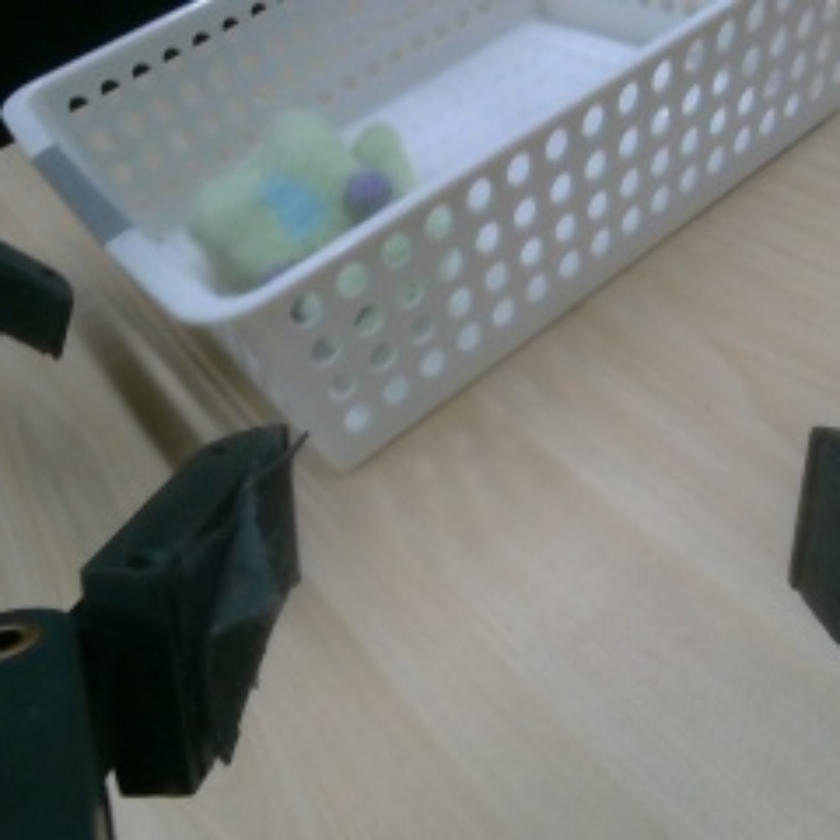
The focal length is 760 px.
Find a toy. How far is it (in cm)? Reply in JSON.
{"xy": [309, 183], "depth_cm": 27.3}
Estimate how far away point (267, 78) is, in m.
0.361
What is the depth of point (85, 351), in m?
0.326
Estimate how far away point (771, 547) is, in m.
0.205
